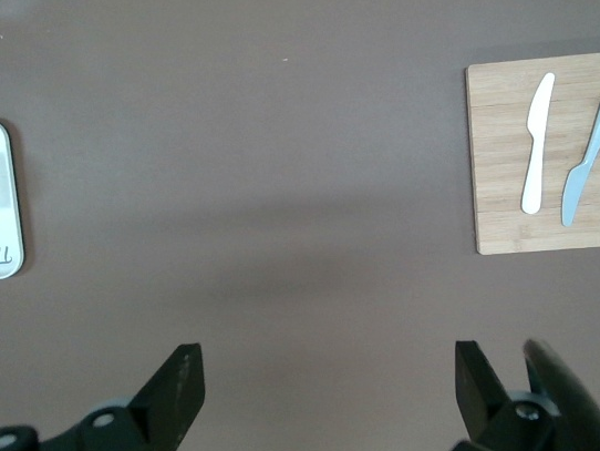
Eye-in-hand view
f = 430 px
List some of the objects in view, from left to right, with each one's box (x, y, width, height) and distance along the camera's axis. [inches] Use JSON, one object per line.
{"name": "white plastic object", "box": [0, 125, 24, 154], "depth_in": 22.9}
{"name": "white knife", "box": [521, 72, 34, 142], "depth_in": 20.6}

